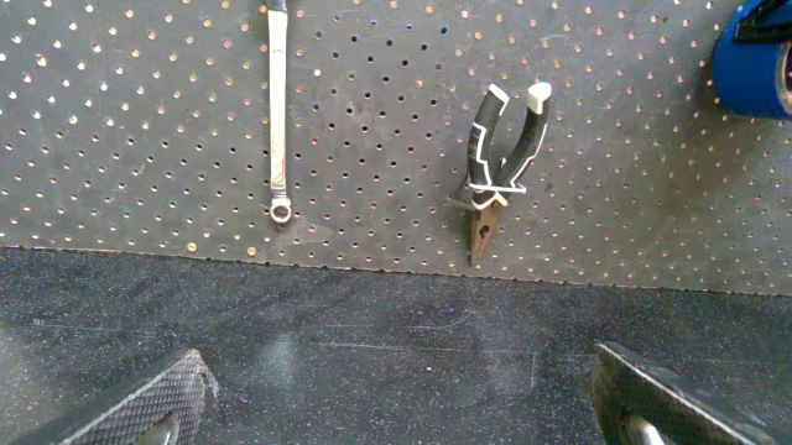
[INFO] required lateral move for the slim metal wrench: Left
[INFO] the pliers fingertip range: 25.0 centimeters
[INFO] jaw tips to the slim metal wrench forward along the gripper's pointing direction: 23.2 centimeters
